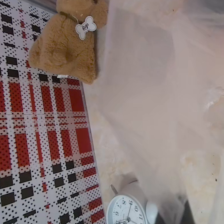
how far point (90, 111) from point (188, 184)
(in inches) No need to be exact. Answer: 12 in.
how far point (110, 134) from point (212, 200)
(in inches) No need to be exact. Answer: 11 in.
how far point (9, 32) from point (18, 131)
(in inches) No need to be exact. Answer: 9 in.
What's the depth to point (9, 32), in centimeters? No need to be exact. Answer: 57 cm.
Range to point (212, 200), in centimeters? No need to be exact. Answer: 32 cm.
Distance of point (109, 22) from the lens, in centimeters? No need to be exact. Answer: 51 cm.
